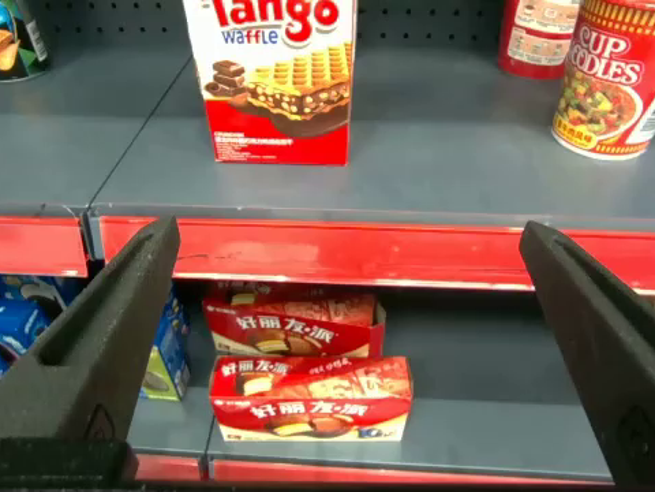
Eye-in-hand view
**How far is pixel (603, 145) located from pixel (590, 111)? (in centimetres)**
2.8

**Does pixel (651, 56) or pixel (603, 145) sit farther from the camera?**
pixel (603, 145)

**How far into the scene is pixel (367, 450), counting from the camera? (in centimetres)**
59.1

